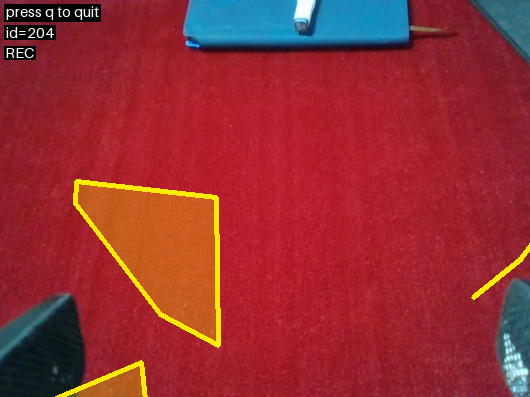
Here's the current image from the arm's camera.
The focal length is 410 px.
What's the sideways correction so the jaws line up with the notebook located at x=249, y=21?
Left: 1.5 centimetres.
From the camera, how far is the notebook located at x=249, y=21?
43.1 centimetres.
